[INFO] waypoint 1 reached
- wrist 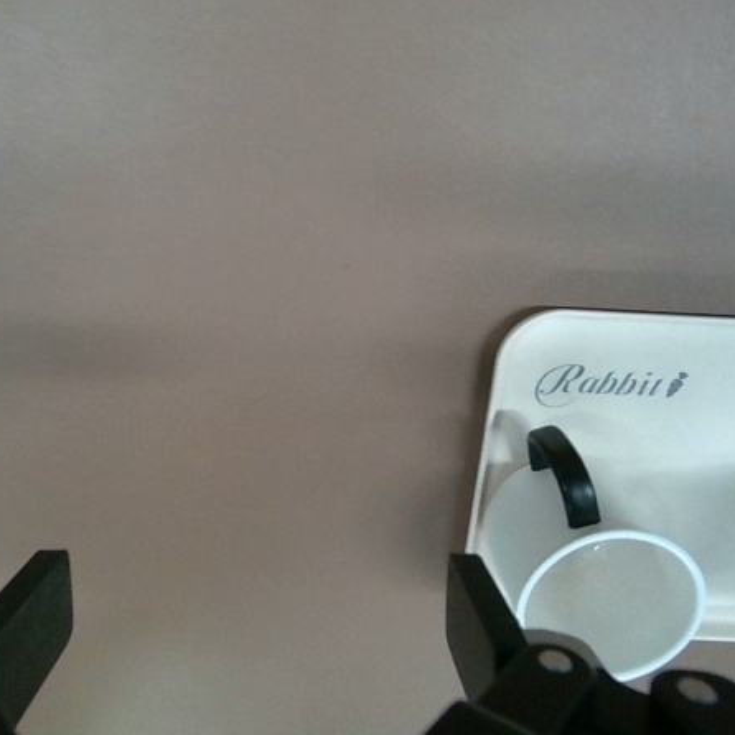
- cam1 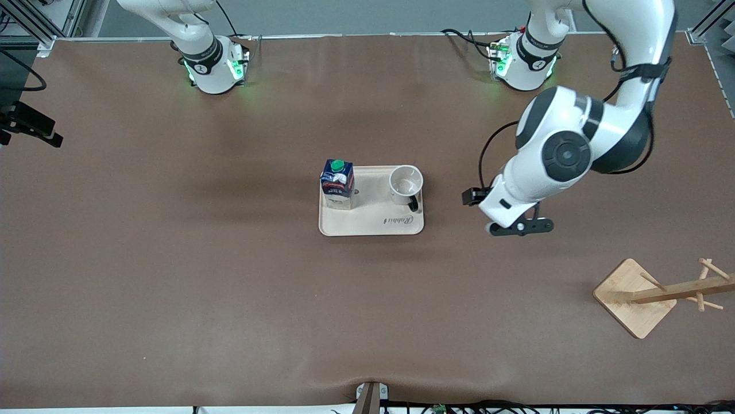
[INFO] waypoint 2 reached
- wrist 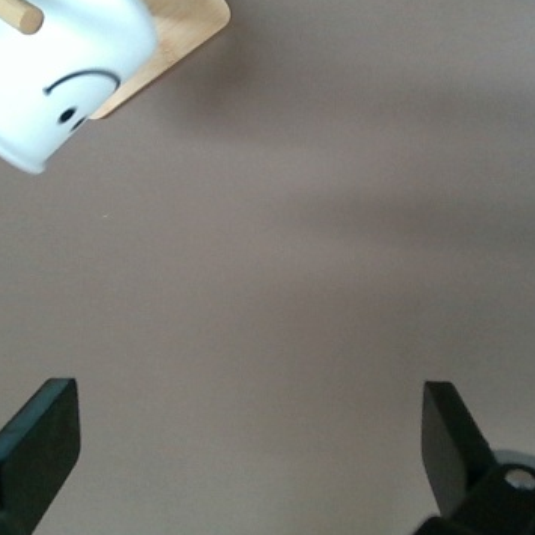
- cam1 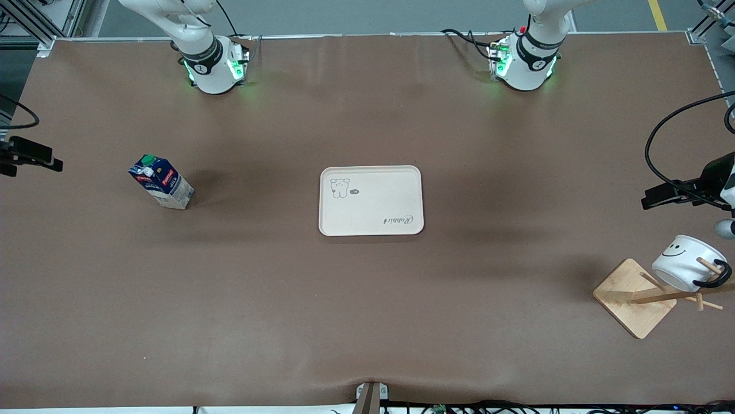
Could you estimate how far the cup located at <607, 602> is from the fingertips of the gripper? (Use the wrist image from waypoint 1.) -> about 29.5 centimetres
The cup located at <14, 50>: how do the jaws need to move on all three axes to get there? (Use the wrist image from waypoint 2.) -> left 9.5 centimetres, then up 11.1 centimetres, then forward 6.9 centimetres
